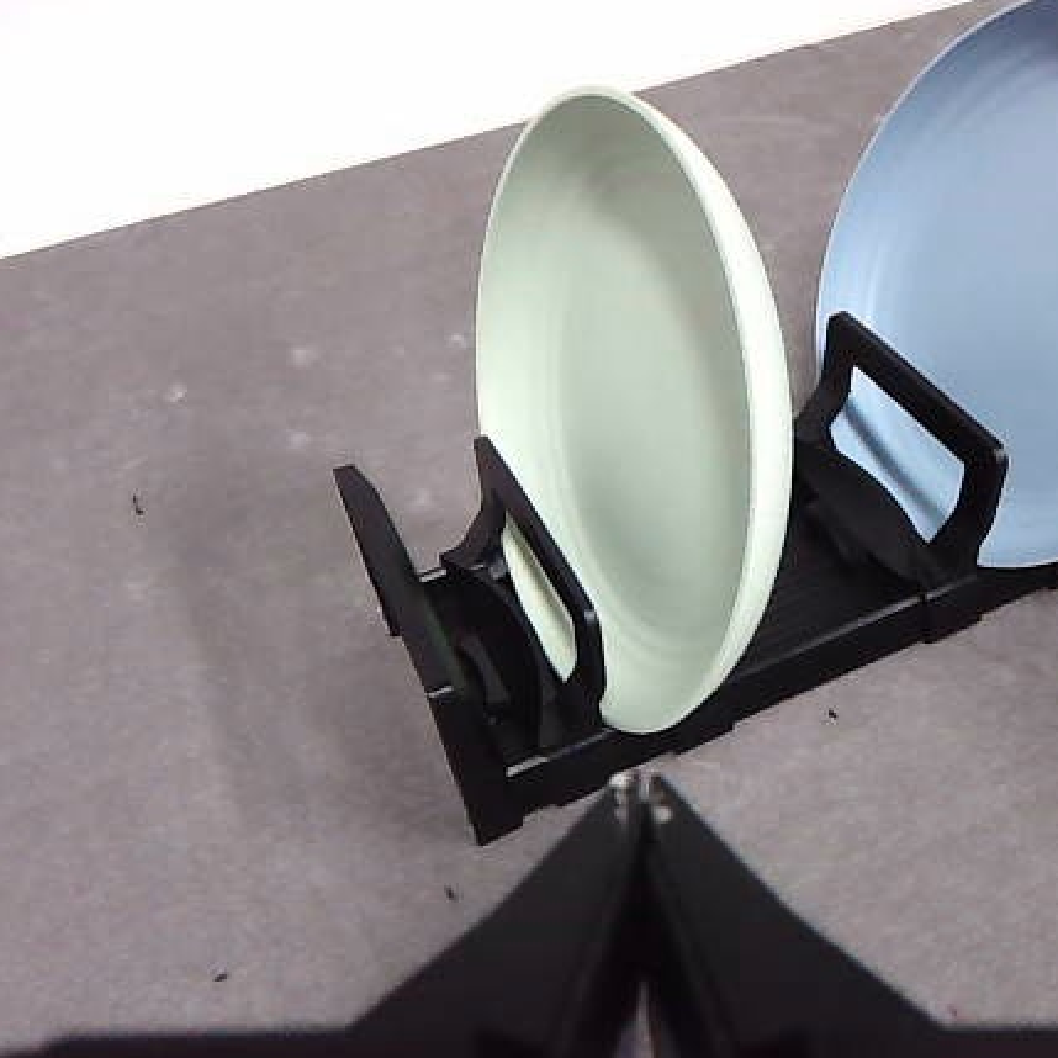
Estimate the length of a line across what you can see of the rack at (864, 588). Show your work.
True span ≈ 13.4 cm
Opposite edges: (841, 313), (971, 622)
Apparent span = √((971 − 841)² + (622 − 313)²) = 335 px
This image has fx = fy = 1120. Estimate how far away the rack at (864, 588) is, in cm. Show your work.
Depth = focal length × true span / apparent span = 1120 × 13.4 / 335 = 44.8 cm
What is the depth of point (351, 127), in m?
0.743
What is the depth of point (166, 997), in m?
0.354
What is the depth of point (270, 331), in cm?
62.3
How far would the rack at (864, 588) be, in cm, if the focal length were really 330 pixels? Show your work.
Depth = focal length × true span / apparent span = 330 × 13.4 / 335 = 13.2 cm
